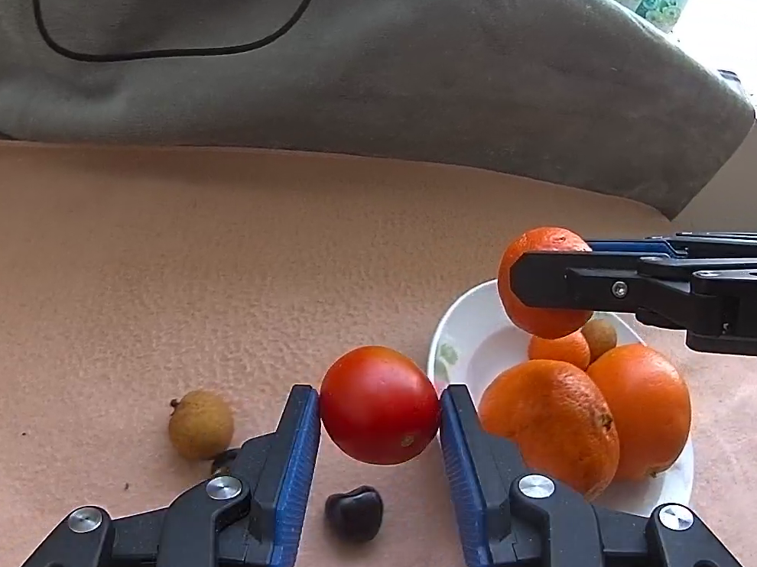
If the camera's view of one object were obstructed by the other after lining them up, which would be doing the obstructing, the grey blanket roll or the red tomato located at (x=378, y=403)?
the red tomato
Using top-left origin pixel coordinates, which of the red tomato located at (x=378, y=403) or the grey blanket roll has the minimum vertical coordinate?
the grey blanket roll
Is `depth(the red tomato located at (x=378, y=403)) - depth(the grey blanket roll)` positive or negative?
negative
